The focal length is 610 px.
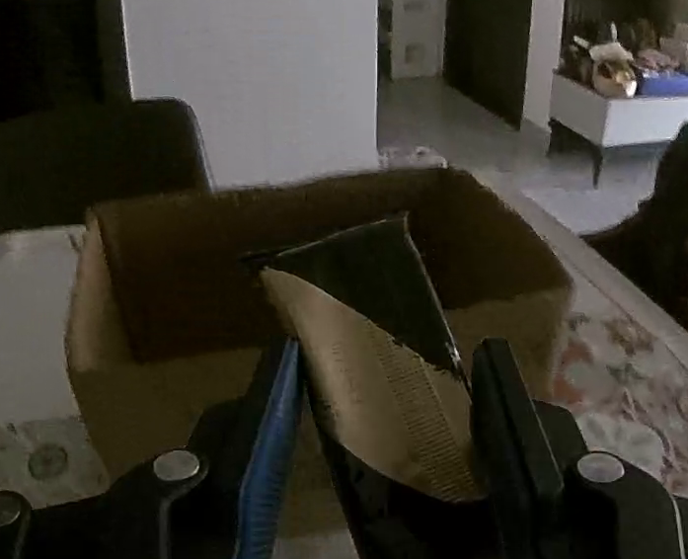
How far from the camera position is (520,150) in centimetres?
260.6

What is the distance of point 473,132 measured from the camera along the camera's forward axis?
2.805m

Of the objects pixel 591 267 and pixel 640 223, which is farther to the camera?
pixel 640 223

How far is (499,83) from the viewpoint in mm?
2912

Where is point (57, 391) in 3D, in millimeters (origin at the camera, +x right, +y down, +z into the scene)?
(-216, 89, 420)

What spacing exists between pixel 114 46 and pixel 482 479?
1.326 m

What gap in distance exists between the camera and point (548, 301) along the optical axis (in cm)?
26.2

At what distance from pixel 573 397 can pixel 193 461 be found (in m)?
0.378

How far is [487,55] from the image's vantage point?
2972 mm

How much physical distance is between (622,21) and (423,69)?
141.3 centimetres

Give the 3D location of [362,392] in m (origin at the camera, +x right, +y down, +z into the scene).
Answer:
(0.004, 0.022, 0.119)

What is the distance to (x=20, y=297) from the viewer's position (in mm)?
516

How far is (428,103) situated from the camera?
3.159m

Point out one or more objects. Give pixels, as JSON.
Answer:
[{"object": "open brown cardboard box", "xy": [118, 320]}]

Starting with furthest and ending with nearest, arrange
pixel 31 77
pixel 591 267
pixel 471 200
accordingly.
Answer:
pixel 31 77
pixel 591 267
pixel 471 200

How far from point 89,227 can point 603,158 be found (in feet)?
7.468

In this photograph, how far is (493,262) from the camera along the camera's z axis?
1.137 ft

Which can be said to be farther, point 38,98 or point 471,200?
point 38,98
